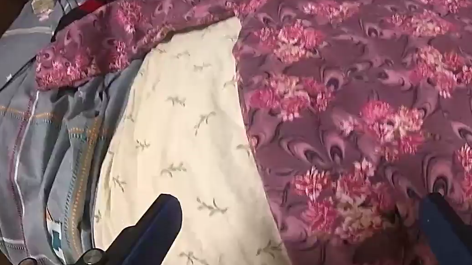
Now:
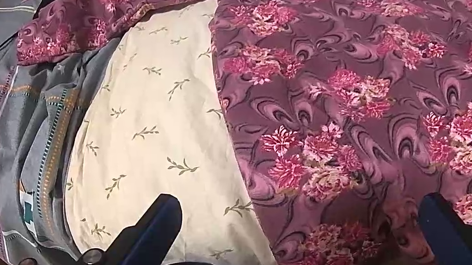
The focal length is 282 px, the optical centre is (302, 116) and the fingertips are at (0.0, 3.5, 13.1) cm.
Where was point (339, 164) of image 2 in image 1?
[372, 205]
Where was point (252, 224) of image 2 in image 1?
out of view
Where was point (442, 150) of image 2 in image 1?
out of view
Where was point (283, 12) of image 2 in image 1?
[310, 36]
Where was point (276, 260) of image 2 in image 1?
out of view
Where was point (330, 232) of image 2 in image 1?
out of view
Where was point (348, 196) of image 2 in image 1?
[380, 236]
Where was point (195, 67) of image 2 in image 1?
[221, 98]
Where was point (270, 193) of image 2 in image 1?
[303, 236]
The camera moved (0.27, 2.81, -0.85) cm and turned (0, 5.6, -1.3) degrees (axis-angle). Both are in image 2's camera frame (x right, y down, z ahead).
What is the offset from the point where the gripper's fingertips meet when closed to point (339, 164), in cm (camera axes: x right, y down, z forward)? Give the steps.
Same point in image 1: (372, 205)
Lens distortion: too large to triangulate
Depth by eye ≈ 19.3 cm
Right of the camera = (x - centre x) · depth / focal length = (339 - 302) · 19.3 / 282 = 2.5 cm
Down from the camera = (y - centre y) · depth / focal length = (164 - 116) · 19.3 / 282 = 3.3 cm
Offset = (right, down, depth) - fingertips = (2.5, 3.3, 19.3) - (0.0, 3.5, 13.1) = (2.5, -0.2, 6.2) cm
Between the fingers? no
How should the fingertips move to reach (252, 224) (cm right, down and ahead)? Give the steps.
Same point in image 1: out of view, so can't triangulate
Depth by eye ≈ 18.4 cm
Right of the camera ≈ -3.5 cm
Down from the camera ≈ 7.6 cm
Offset = (right, down, depth) - fingertips = (-3.5, 7.6, 18.4) - (0.0, 3.5, 13.1) = (-3.5, 4.1, 5.3) cm
Between the fingers? no
